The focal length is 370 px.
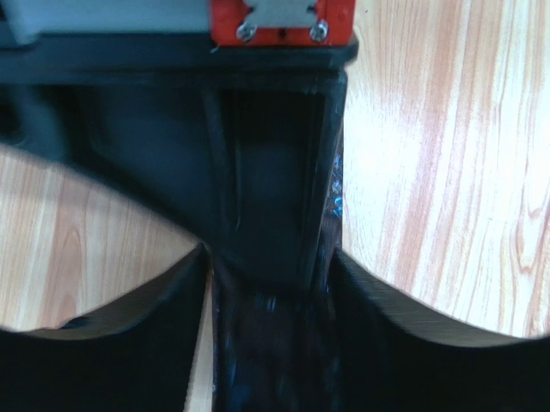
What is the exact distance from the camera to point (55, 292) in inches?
5.94

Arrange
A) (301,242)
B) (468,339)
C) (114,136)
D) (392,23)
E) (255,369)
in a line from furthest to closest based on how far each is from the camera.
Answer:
1. (392,23)
2. (255,369)
3. (301,242)
4. (114,136)
5. (468,339)

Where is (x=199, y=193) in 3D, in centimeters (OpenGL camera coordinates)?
(-2.0, 0.3, -9.7)

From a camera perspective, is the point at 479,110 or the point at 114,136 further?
the point at 479,110

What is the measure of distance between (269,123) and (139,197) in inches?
1.51

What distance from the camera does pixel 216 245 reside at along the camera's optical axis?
0.360 ft

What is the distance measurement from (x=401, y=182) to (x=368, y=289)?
0.238 ft

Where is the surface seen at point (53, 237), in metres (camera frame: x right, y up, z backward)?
(-0.091, -0.013, -0.151)

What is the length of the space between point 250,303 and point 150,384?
0.06 metres

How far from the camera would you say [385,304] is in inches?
3.49

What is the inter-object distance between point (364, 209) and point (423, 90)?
0.06 metres

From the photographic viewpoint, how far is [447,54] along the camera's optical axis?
15.8 cm

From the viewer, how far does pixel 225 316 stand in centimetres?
13.6

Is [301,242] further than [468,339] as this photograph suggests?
Yes

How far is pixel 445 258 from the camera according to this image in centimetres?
15.8

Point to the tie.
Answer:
[274, 352]

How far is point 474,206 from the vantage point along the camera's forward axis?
0.519ft

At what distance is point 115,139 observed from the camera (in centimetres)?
8.8
